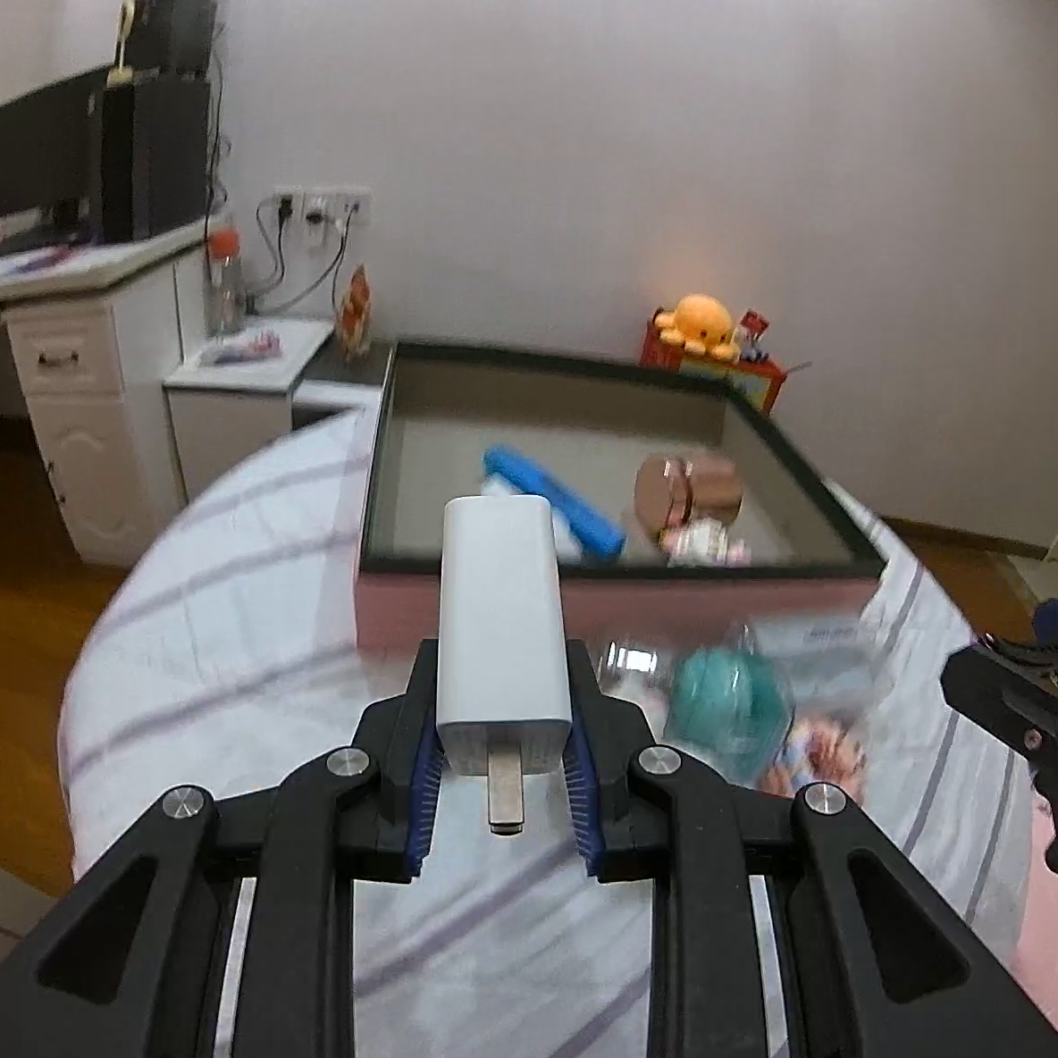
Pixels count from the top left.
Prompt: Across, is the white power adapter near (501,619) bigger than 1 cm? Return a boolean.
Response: True

